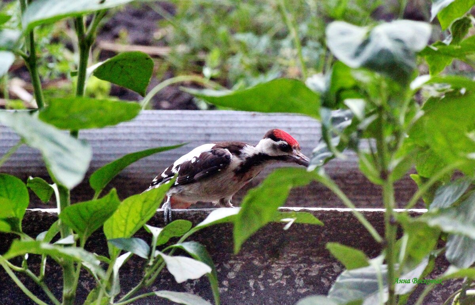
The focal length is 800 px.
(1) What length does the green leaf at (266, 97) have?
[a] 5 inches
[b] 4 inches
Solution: a
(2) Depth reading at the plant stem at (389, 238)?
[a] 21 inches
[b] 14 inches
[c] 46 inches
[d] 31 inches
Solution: d
